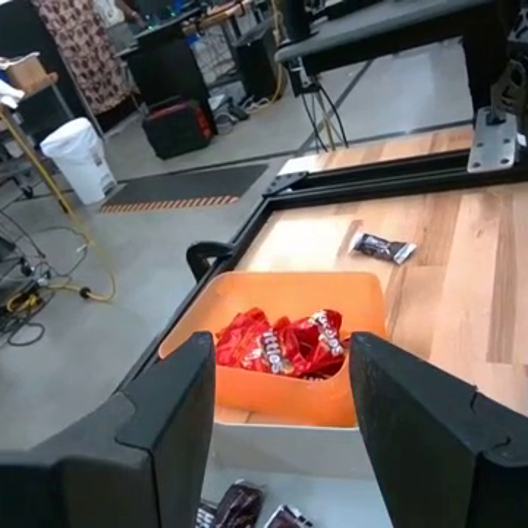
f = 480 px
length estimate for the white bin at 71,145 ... 0.63 metres.
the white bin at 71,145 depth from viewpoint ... 3.82 metres.
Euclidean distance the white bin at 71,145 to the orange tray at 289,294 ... 3.77 metres.
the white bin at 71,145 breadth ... 0.39 metres.
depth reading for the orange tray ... 0.48 metres.
